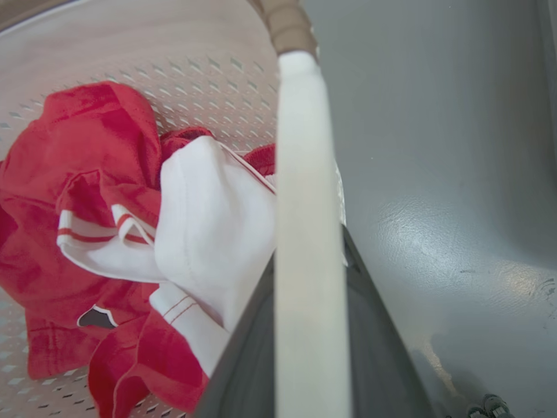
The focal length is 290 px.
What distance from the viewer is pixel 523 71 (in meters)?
0.294

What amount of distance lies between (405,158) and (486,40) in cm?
15.8

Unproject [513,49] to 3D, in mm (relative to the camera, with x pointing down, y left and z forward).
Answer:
(-183, -268, 291)

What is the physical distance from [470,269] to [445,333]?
76 mm

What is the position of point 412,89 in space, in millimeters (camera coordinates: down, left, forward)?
(-140, -157, 317)

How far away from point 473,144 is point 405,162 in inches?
3.12

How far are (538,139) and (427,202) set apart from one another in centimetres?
13.9

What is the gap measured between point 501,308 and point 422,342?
0.092 meters

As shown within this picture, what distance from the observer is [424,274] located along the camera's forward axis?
0.315 metres

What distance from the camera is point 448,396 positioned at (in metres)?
0.289

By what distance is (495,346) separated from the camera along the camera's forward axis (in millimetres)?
278

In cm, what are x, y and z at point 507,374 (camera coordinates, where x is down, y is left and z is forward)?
(17.4, -24.1, 27.1)

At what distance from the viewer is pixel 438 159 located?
32.3cm

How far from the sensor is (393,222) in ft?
1.094

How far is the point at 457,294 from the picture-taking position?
0.298m

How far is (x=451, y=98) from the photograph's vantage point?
1.028 feet

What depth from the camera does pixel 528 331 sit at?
0.268 m
